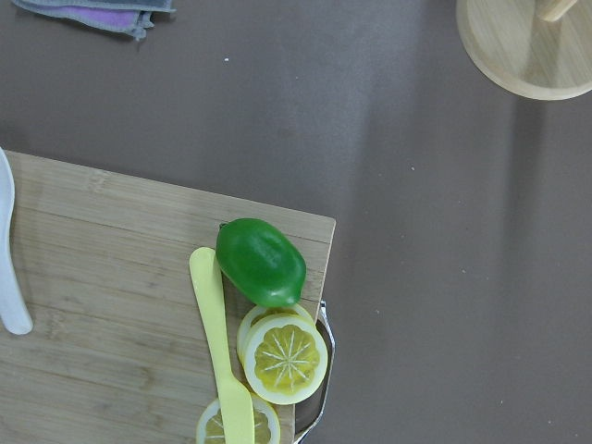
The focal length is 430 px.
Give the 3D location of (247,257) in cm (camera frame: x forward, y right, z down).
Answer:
(27.9, -3.2, 2.4)

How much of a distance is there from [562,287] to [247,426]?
0.265 metres

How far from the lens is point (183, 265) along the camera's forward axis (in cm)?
32.0

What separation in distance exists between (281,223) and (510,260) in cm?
18.5

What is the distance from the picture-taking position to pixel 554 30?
1.183ft

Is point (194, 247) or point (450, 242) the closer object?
point (194, 247)

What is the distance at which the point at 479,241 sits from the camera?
34.3 centimetres

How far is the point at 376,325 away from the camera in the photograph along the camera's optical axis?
332 millimetres

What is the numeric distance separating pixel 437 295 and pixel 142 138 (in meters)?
0.268

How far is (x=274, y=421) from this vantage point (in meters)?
0.300

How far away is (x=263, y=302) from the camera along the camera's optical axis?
284mm

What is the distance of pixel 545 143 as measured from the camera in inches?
14.05

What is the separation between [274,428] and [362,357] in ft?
0.271

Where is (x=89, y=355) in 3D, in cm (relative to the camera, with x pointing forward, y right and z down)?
(30.9, -15.0, 9.8)

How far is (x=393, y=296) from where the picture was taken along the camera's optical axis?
33.5 cm

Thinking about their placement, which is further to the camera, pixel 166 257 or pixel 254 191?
pixel 254 191

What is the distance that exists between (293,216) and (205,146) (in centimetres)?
9.5

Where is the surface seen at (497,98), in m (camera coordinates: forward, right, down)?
(0.363, 0.170, -0.104)

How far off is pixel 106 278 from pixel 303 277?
0.149 m

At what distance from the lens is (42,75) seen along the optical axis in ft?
1.172

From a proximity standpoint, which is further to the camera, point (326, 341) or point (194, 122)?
point (194, 122)
